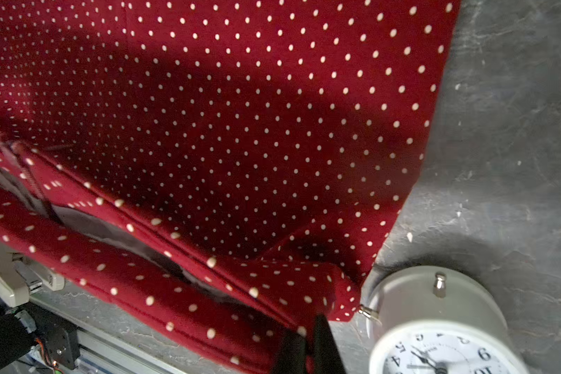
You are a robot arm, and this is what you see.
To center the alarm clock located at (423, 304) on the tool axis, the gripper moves 0.063 meters right and 0.026 meters down.
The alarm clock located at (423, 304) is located 0.075 meters from the end effector's fingertips.
